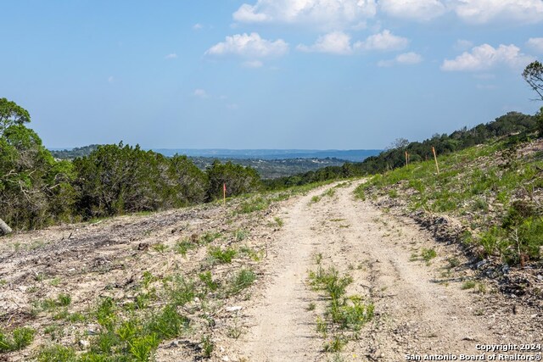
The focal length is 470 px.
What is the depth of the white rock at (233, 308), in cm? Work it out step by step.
Edges: (225, 309), (242, 307)
Real size ≈ 30.2 cm
Size in the image = √((242 - 225)² + (309 - 307)²) = 17 px
Depth = focal length · real size / size in the image = 470 · 30.2 / 17 = 834.9 cm
